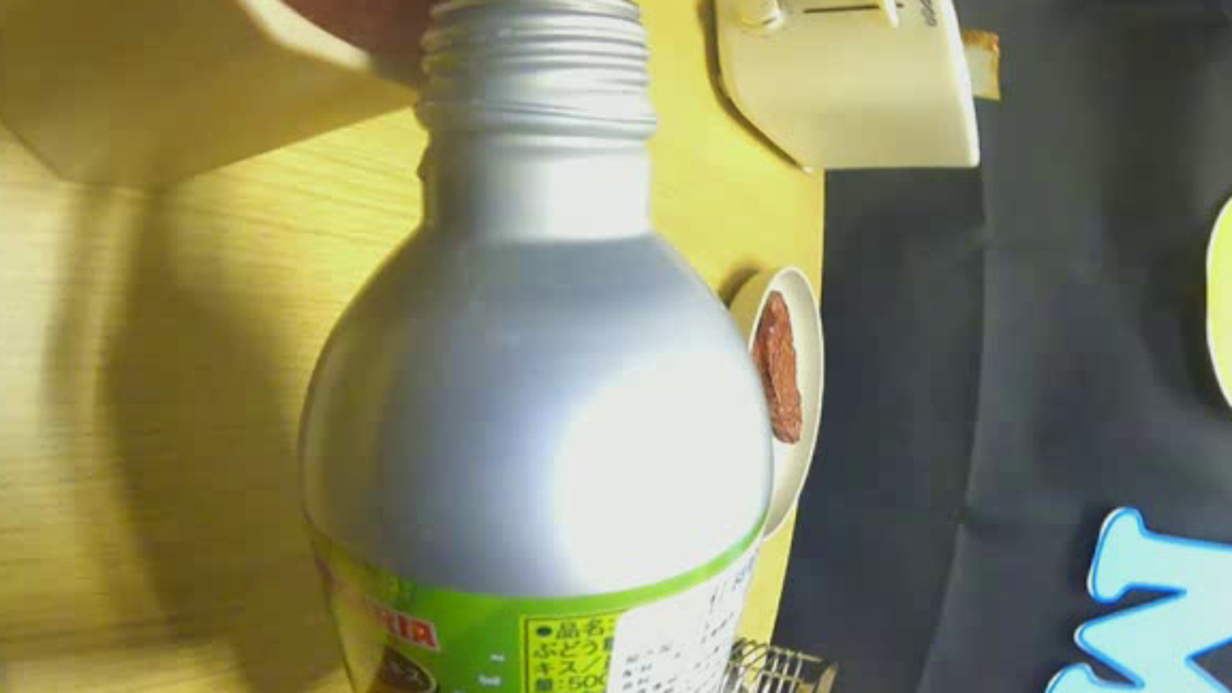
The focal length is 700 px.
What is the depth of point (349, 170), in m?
0.214
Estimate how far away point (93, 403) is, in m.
0.159
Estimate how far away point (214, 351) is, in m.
0.185
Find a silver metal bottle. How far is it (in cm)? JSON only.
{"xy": [537, 426], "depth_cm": 7.0}
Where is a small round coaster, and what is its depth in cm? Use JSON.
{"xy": [781, 373], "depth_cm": 48.1}
